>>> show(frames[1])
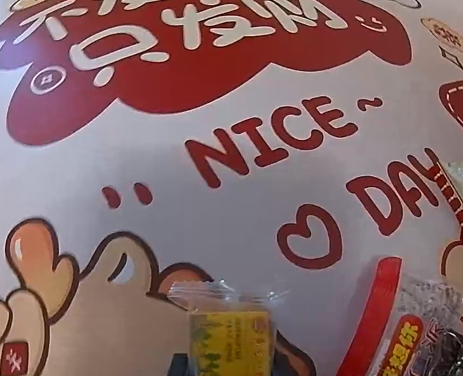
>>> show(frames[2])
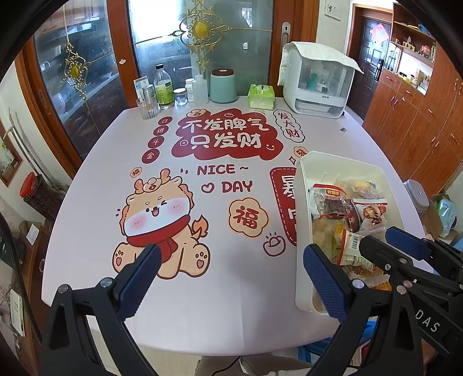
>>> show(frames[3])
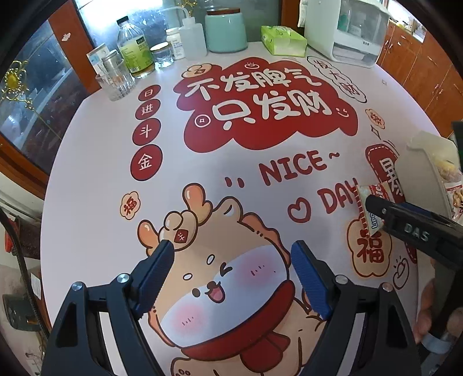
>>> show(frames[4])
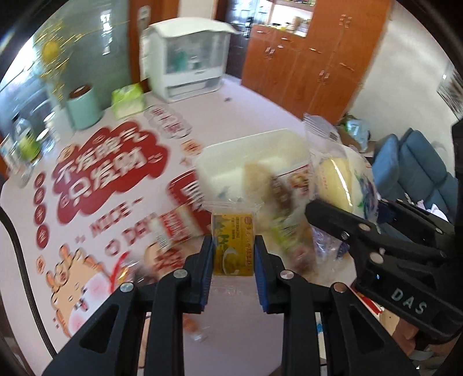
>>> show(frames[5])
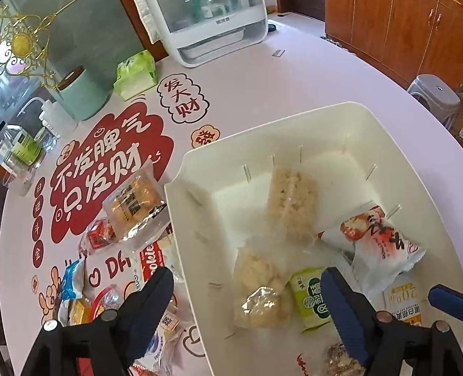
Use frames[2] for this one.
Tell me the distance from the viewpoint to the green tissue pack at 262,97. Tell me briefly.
Roughly 0.587 m from the viewpoint.
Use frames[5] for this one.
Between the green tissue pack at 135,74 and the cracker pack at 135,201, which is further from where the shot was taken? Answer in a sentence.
The green tissue pack is deeper.
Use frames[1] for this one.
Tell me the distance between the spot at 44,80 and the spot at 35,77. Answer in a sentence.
I'd say 0.010 m.
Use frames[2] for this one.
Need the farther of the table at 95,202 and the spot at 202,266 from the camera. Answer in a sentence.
The table at 95,202 lies farther out.
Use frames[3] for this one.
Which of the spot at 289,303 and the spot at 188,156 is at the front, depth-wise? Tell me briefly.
Looks like the spot at 289,303.
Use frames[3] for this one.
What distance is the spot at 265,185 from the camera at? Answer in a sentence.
It's 0.207 m away.
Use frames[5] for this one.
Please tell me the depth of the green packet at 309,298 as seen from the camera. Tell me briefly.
Looks like 0.198 m.
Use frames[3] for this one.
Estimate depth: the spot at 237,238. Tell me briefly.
0.185 m.
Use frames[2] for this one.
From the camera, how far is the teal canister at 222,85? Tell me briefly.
Somewhere near 0.592 m.
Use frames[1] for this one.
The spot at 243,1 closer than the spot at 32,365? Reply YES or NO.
NO
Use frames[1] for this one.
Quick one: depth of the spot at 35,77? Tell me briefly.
Around 0.209 m.
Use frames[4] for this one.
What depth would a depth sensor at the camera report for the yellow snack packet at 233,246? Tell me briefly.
About 0.110 m.
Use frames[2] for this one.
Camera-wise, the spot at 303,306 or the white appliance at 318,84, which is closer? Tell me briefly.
The spot at 303,306, it seems.
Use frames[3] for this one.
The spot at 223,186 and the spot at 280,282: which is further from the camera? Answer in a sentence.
The spot at 223,186 sits farther back.
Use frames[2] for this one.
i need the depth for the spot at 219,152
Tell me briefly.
0.469 m or so.
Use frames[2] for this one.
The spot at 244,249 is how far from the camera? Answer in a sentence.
The depth is 0.315 m.
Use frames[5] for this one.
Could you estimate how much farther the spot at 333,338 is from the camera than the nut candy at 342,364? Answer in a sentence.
The gap is 0.034 m.
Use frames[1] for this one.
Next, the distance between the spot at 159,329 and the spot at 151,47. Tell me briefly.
Around 0.181 m.
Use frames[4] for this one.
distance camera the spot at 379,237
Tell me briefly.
Around 0.068 m.
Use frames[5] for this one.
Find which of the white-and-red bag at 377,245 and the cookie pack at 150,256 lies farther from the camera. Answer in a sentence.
The cookie pack is the more distant one.
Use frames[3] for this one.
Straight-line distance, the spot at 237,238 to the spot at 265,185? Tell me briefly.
approx 0.071 m
